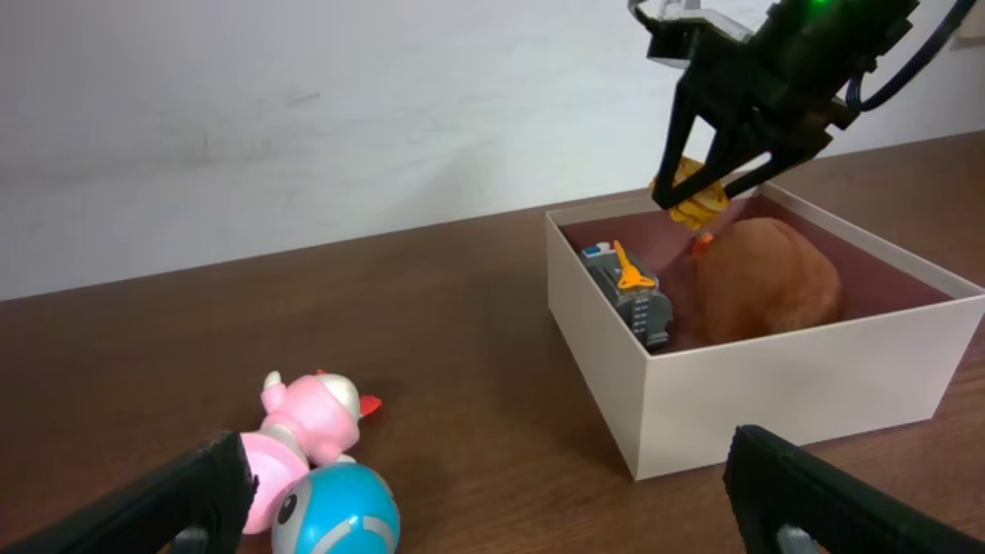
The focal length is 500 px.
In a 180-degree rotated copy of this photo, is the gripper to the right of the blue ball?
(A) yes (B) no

(B)

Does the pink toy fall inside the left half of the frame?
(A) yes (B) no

(A)

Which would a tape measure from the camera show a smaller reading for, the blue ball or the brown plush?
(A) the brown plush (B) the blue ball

(B)

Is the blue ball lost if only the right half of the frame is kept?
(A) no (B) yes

(B)

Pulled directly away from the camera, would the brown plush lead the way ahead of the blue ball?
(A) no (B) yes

(B)

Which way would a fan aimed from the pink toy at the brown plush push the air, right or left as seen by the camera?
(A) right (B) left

(A)

